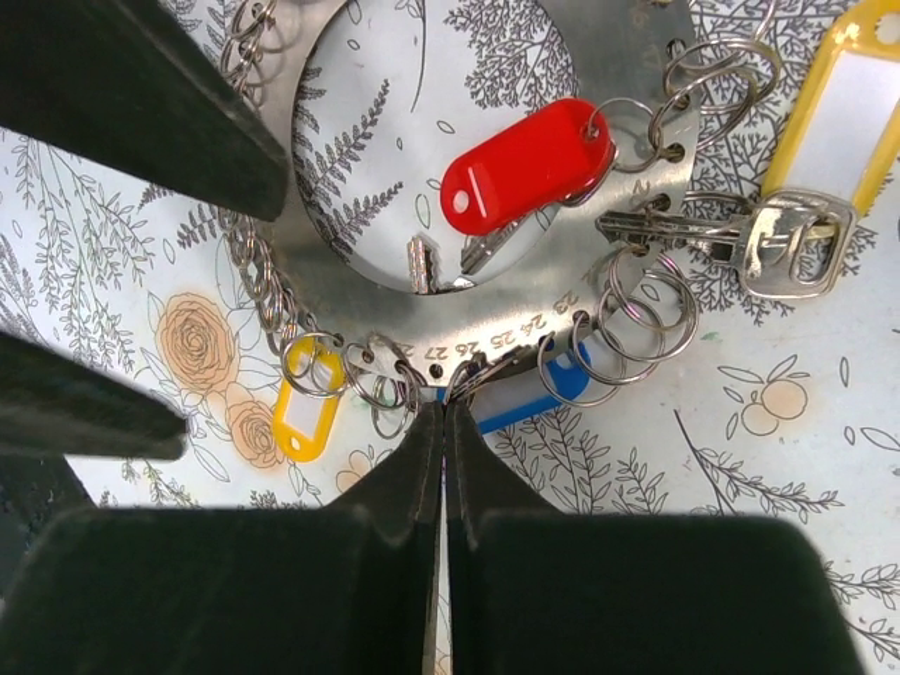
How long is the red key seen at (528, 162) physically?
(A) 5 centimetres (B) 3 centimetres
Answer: A
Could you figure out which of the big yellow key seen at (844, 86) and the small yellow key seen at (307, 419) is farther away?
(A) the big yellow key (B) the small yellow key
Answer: B
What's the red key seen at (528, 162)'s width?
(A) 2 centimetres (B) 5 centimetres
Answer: A
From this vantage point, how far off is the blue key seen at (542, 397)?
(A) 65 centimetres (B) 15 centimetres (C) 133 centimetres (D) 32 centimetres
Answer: B
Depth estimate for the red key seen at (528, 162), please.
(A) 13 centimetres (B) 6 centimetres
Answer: A
